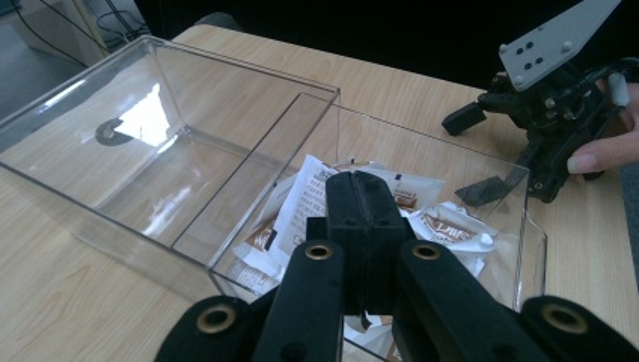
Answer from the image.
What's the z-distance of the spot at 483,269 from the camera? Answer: Approximately 8.0 inches.
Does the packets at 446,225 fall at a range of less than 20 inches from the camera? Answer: Yes
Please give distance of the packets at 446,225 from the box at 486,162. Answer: Just about 1.9 inches.
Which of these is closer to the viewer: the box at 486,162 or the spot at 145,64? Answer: The box at 486,162, it seems.
